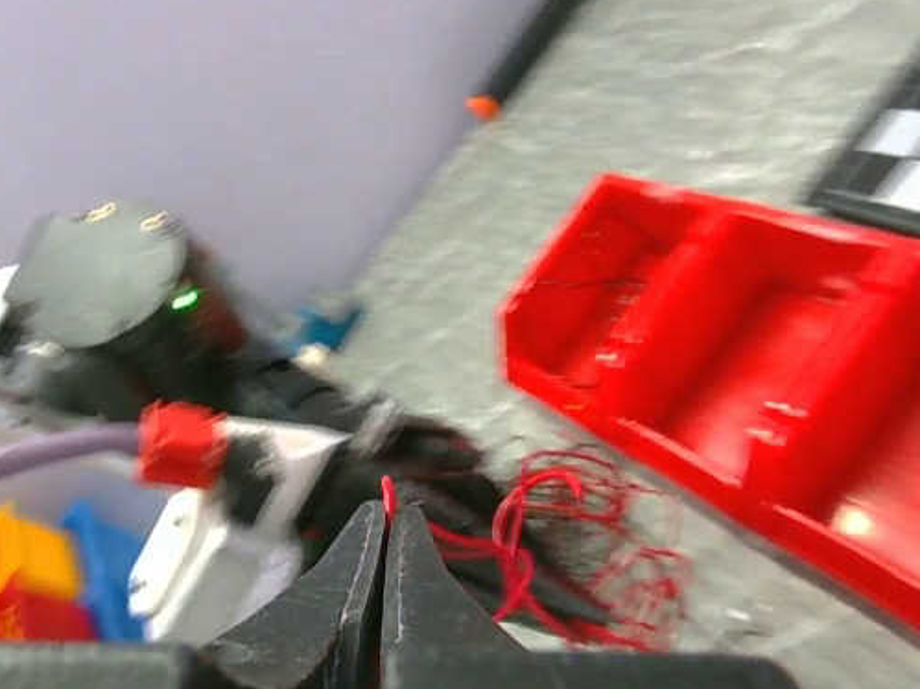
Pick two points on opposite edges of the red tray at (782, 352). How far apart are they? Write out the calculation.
Real size ≈ 18.1 cm
Opposite edges: (718, 507), (884, 235)
Size in pixels = √((884 - 718)² + (507 - 235)²) = 319 px
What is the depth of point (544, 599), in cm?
27.3
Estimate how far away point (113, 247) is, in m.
0.233
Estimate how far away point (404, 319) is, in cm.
78.4
